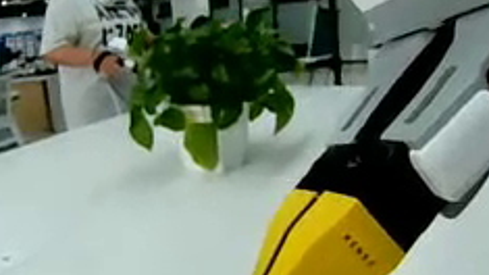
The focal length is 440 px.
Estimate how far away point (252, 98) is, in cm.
76.7
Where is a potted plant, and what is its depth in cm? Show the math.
Location: (211, 73)
Opposite edges: (134, 92), (290, 92)
Size in pixels = 290 - 134 = 156 px
Real size ~ 28.8 cm
Depth = focal length * real size / size in pixels = 440 * 28.8 / 156 = 81.2 cm
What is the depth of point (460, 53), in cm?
12.6
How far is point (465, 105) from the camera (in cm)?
11.1
